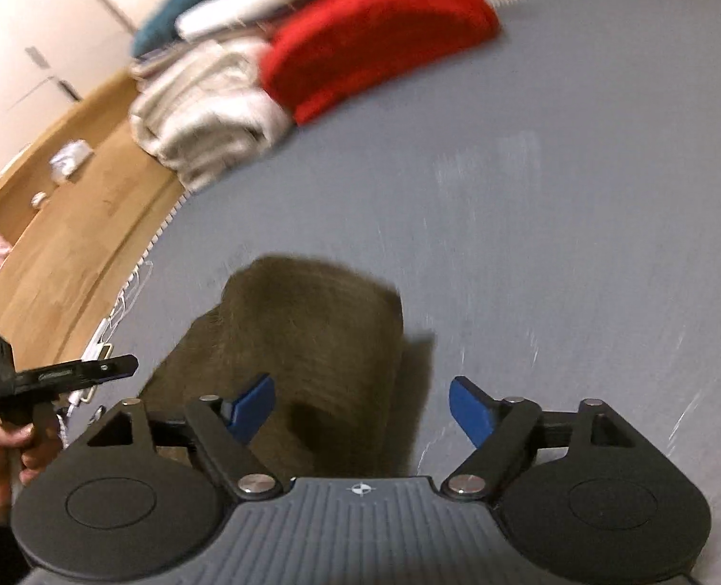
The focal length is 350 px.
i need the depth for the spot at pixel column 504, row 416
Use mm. 89 millimeters.
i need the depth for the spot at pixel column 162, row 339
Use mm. 602 millimeters.
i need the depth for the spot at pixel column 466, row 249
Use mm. 329 millimeters.
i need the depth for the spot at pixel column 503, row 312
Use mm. 266 millimeters.
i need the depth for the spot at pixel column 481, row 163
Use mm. 391 millimeters.
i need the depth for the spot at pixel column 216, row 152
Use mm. 1010 millimeters.
